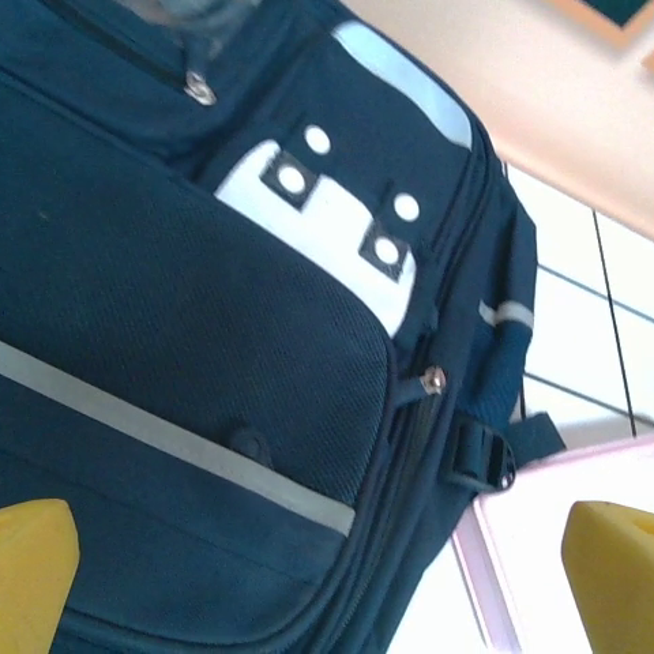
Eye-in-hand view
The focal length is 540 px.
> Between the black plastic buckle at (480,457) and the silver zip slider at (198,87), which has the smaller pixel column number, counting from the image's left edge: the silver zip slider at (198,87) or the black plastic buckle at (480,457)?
the silver zip slider
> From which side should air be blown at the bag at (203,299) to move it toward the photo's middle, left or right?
left
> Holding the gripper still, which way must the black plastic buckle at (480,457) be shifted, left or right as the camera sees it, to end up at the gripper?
left
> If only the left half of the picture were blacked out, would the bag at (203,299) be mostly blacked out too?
yes
